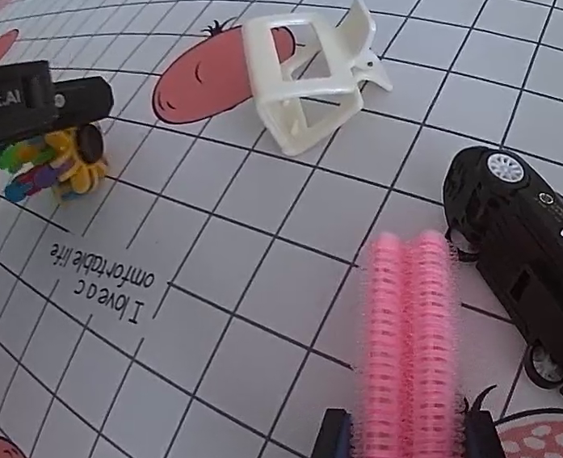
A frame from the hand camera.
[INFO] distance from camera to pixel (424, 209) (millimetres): 153
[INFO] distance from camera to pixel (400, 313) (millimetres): 113
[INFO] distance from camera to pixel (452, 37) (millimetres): 188
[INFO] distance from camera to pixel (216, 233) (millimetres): 177
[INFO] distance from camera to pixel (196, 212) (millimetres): 185
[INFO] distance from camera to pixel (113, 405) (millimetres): 159
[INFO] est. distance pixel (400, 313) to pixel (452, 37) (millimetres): 132
